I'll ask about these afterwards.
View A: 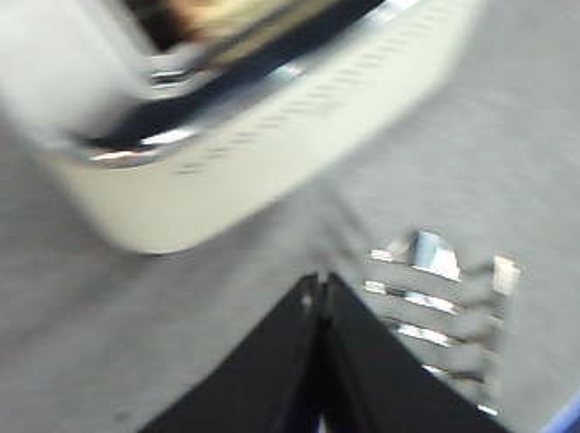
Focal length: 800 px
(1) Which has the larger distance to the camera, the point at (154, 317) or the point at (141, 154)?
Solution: point at (154, 317)
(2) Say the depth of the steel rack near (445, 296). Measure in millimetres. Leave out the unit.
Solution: 469
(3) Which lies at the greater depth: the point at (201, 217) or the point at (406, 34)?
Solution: point at (201, 217)
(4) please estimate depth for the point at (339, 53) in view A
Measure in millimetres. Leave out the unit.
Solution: 315
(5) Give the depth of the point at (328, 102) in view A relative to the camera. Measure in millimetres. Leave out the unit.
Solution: 361
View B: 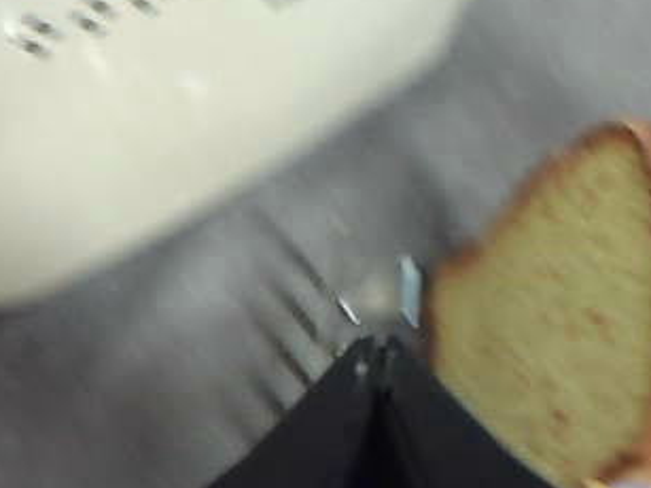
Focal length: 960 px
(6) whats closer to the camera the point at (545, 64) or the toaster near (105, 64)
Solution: toaster near (105, 64)
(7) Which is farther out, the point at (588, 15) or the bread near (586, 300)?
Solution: point at (588, 15)
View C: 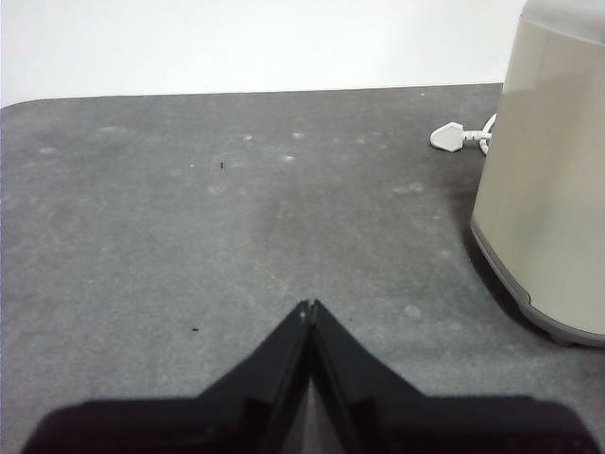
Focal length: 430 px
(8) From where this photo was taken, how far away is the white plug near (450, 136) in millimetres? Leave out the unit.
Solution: 507
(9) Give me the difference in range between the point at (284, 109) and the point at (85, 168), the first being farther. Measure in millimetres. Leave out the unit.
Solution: 163
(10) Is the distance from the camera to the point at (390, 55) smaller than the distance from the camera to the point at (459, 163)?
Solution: nope
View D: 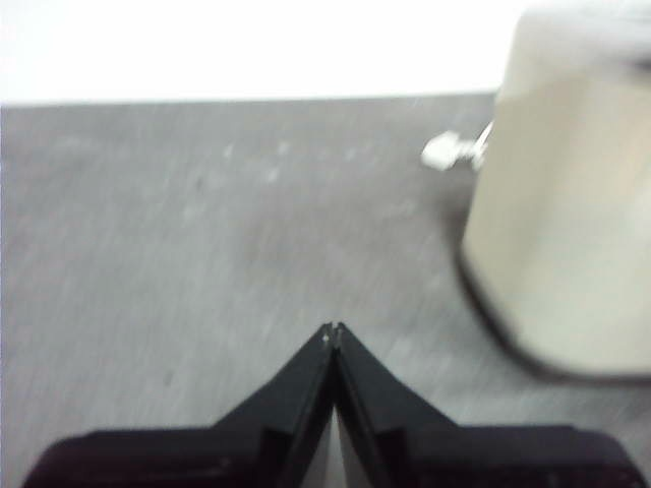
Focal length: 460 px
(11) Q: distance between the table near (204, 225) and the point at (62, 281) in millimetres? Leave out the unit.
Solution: 118
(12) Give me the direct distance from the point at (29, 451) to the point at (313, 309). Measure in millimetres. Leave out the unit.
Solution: 176
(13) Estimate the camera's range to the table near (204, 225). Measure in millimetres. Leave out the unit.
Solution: 410
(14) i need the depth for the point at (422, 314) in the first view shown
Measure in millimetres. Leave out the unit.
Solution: 467
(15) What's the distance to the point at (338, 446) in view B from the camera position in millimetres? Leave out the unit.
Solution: 101
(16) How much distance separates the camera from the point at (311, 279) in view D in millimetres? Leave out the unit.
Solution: 351
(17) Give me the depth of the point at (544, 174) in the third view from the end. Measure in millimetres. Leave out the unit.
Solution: 294
